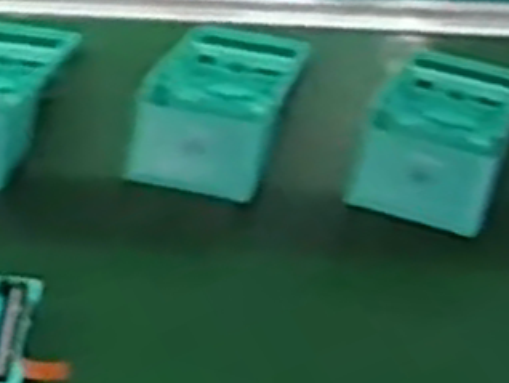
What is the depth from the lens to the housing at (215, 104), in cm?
74.8
